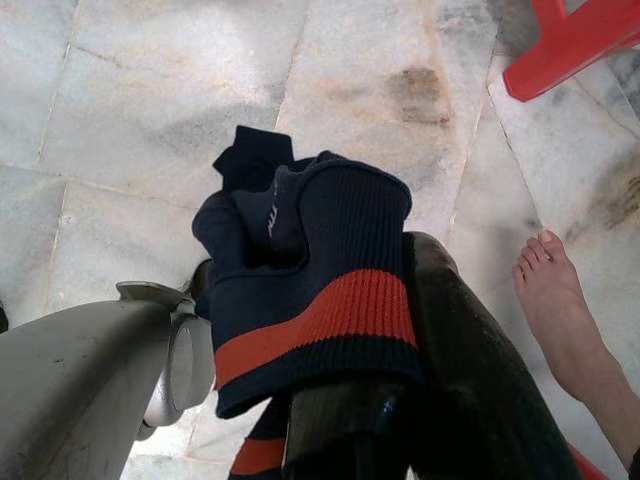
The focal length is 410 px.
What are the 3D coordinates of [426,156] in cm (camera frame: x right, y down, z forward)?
(18.0, -12.6, 67.1)

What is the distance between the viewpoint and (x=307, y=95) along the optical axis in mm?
632

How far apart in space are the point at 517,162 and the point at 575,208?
142 millimetres

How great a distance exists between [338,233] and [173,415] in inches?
11.61

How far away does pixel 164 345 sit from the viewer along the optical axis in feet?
0.879

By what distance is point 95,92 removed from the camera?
0.587 metres

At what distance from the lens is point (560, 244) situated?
614mm

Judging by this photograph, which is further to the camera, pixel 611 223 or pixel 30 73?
pixel 611 223

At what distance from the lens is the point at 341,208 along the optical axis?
8.1cm

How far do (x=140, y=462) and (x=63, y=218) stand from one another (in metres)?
0.392

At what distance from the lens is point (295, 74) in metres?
0.626

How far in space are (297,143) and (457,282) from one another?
59.1cm

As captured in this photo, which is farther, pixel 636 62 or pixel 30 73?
pixel 636 62

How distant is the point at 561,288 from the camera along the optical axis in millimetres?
589

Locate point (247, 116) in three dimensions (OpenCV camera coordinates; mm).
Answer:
(-108, -177, 620)

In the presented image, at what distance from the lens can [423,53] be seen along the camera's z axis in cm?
65.7

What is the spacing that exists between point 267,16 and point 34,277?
0.520m

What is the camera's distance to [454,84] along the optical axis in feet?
2.190

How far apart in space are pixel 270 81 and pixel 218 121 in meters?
0.101

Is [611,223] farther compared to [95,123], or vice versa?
[611,223]

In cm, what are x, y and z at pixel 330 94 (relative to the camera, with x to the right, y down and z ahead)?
(2.0, -21.8, 64.1)
